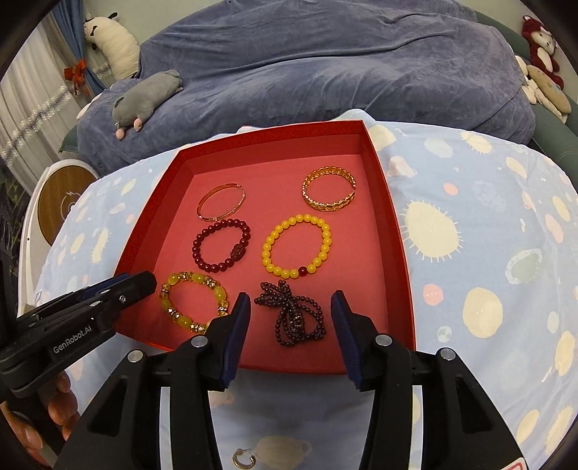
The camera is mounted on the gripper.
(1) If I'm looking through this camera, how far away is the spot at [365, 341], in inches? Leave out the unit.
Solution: 3.0
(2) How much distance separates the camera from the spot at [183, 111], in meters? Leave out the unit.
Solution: 0.696
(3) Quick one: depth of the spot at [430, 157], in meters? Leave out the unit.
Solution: 0.235
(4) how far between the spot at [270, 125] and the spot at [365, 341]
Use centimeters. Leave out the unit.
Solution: 76.2
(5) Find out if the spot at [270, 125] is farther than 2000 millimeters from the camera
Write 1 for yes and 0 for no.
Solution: 0
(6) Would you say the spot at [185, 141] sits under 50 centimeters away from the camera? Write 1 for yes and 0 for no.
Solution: 0
